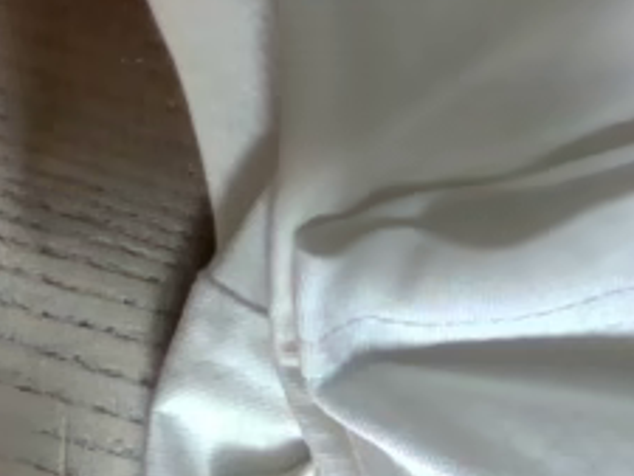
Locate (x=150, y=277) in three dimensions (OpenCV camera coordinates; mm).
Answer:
(-26, 6, 143)

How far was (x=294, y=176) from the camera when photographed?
0.434 ft

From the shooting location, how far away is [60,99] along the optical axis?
0.432 ft

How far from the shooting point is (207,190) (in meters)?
0.140

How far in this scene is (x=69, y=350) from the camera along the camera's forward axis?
0.145 meters

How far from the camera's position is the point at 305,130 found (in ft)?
0.430

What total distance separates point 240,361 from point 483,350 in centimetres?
3.6

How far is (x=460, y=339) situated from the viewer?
14.3 cm

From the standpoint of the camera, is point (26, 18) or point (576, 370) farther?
point (576, 370)

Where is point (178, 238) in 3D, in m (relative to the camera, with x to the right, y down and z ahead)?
(-0.022, 0.000, 0.142)

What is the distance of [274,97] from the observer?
131 millimetres

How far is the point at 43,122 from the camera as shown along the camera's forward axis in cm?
13.2

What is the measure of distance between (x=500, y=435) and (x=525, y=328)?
1.7 centimetres

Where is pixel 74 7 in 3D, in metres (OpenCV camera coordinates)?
(-0.035, -0.033, 0.128)

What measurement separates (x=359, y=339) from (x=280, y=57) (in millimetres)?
43

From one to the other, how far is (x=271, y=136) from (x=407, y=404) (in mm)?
45

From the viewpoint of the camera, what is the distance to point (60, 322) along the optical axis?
0.470ft
